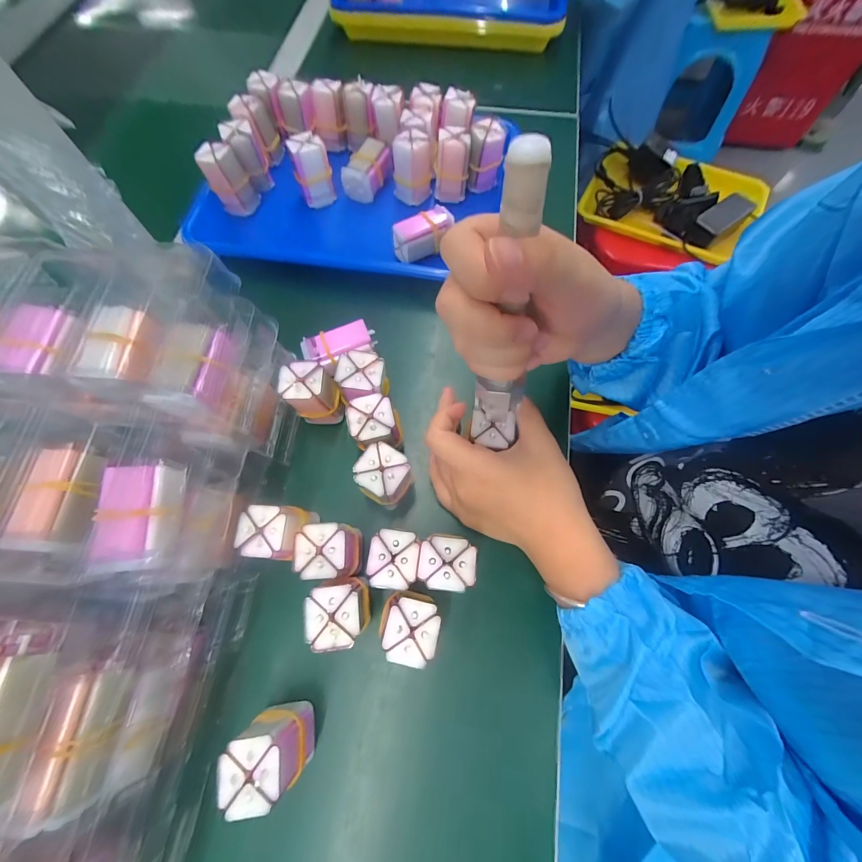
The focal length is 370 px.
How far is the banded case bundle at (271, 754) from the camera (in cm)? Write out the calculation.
Endpoints: (311, 704), (219, 811)
Physical size ≈ 8.5 cm
Size in pixels = √((311 - 219)² + (811 - 704)²) = 141 px
Distance = focal length × physical size / size in pixels = 370 × 8.5 / 141 = 22.3 cm
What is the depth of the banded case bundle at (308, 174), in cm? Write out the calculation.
Endpoints: (301, 132), (323, 207)
Physical size ≈ 8.3 cm
Size in pixels = √((323 - 301)² + (207 - 132)²) = 78 px
Distance = focal length × physical size / size in pixels = 370 × 8.3 / 78 = 39.4 cm
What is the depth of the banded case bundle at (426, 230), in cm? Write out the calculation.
Endpoints: (393, 244), (454, 220)
Physical size ≈ 6.6 cm
Size in pixels = √((454 - 393)² + (244 - 220)²) = 66 px
Distance = focal length × physical size / size in pixels = 370 × 6.6 / 66 = 37.0 cm
